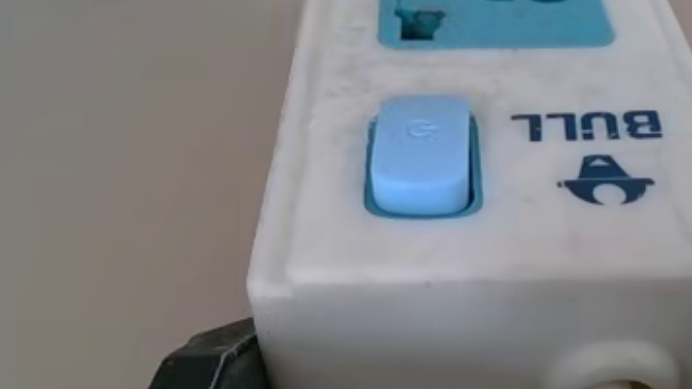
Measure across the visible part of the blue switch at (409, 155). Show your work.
True span ≈ 1.1 cm
Edges: (371, 155), (471, 155)
Span in the image = 471 - 371 = 100 px
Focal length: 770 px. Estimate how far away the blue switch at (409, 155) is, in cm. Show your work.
Depth = focal length · true span / span in the image = 770 · 1.1 / 100 = 8.5 cm
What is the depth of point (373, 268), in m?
0.077
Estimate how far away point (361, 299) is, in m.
0.077
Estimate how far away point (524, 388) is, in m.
0.086
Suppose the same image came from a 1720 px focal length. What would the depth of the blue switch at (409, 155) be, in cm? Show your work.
Depth = focal length · true span / span in the image = 1720 · 1.1 / 100 = 18.9 cm
